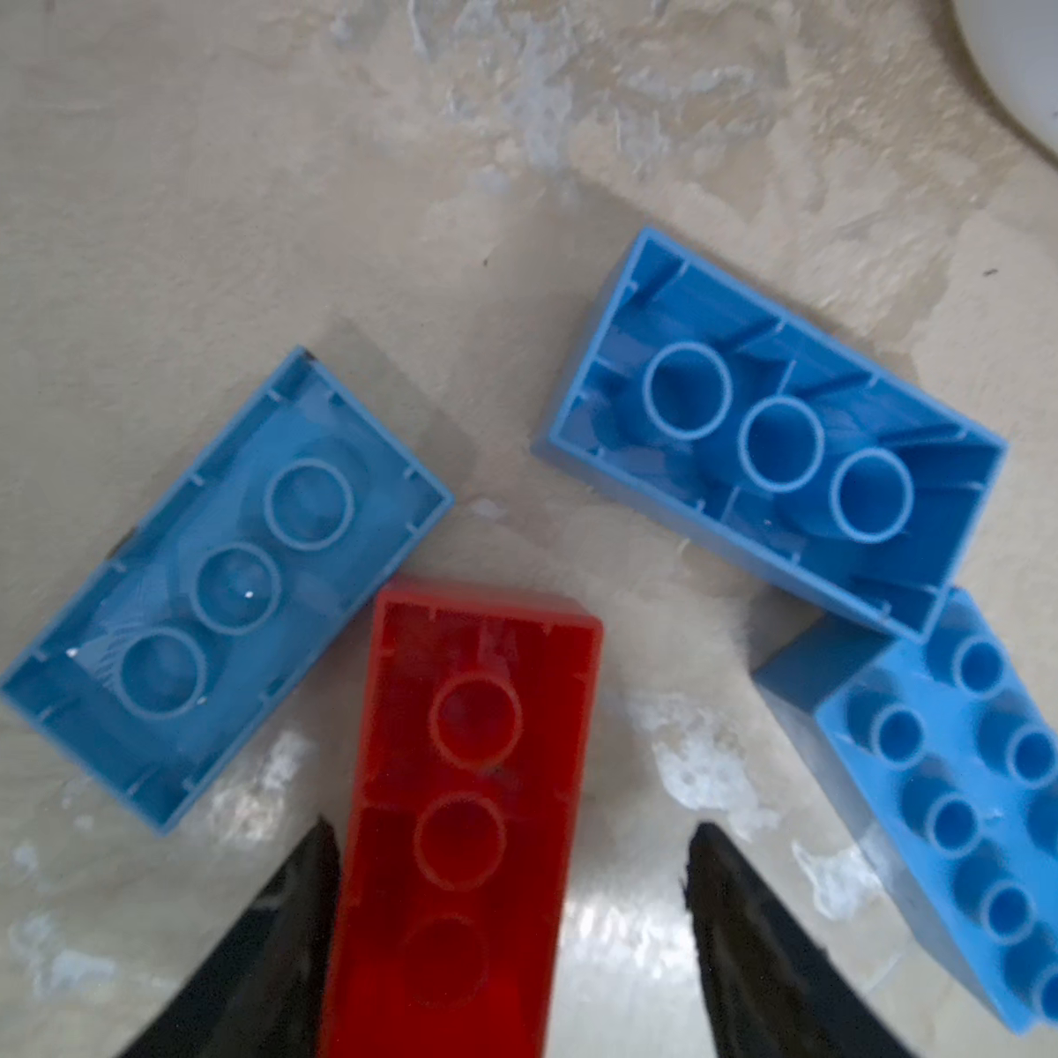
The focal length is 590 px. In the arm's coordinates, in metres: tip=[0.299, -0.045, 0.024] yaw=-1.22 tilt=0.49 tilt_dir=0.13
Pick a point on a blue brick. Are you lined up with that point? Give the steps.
Blue brick: pixel (225, 592)
Where the gripper would land: (508, 853)
Error right in the image ≈ -0.043 m
Error up in the image ≈ 0.039 m
Image right, in the arm's axes = (cos(yaw), sin(yaw)) = (cos(-1.22), sin(-1.22)) = (0.344, -0.939)
Image up, in the arm's axes = (-sin(yaw), cos(yaw)) = (0.939, 0.344)
Move = error right × image right + error up × image up = -0.043 × (0.344, -0.939) + 0.039 × (0.939, 0.344) = (0.022, 0.054) m
Goal = tip + move = (0.299, -0.045) + (0.022, 0.054) = (0.321, 0.009) m
Length of the move = √(0.022² + 0.054²) = 0.058 m
Lined up (within 0.02 m)? 0.058 ≥ 0.02, so no
